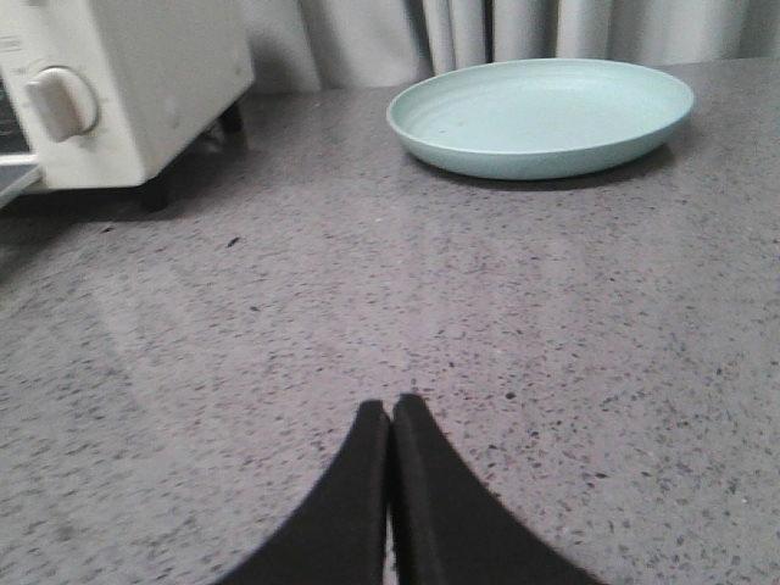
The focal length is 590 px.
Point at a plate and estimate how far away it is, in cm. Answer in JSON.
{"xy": [531, 118], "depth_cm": 45.3}
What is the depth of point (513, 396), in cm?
21.9
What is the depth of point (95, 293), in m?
0.310
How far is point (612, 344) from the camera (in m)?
0.237
